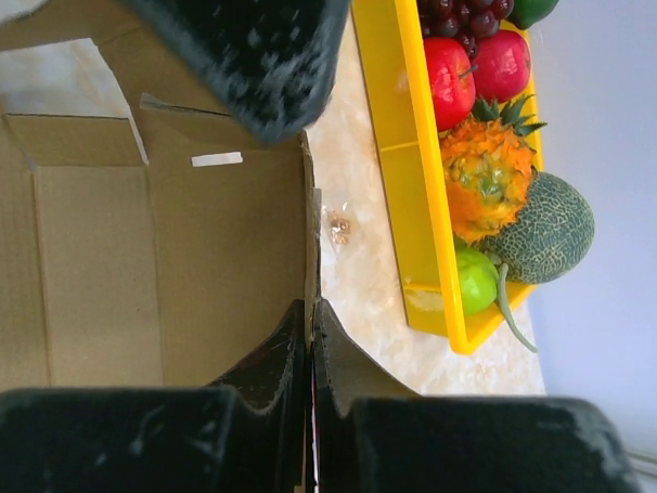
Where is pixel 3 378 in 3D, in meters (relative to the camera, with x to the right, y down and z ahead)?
(-0.164, 0.067, 0.209)

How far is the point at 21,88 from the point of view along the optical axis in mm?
190

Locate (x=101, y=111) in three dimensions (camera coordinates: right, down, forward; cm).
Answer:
(-11.6, -6.9, 21.4)

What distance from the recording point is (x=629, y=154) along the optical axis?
1.558 feet

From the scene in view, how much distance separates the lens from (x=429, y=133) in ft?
1.057

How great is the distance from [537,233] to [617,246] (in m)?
0.205

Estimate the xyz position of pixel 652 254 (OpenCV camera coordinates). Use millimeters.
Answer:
(386, 9, 507)

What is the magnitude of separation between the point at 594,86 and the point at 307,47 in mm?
522

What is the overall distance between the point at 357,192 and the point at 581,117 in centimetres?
31.3

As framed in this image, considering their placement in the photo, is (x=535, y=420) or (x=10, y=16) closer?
(x=535, y=420)

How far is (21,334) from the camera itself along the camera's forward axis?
0.210 metres

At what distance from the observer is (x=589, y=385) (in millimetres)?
647

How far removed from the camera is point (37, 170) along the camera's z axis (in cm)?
21.2

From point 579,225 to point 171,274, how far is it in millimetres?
370

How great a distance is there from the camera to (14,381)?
212mm

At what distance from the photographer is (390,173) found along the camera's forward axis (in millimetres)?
369

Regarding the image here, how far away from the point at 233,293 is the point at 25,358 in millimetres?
111

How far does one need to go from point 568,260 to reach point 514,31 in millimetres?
239

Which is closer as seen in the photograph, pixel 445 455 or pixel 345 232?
pixel 445 455

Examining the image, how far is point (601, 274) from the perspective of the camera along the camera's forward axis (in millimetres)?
557

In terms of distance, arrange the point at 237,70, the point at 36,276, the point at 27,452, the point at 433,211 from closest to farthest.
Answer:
the point at 27,452 → the point at 237,70 → the point at 36,276 → the point at 433,211

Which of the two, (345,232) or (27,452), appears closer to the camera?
(27,452)

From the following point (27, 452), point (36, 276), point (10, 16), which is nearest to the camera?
point (27, 452)
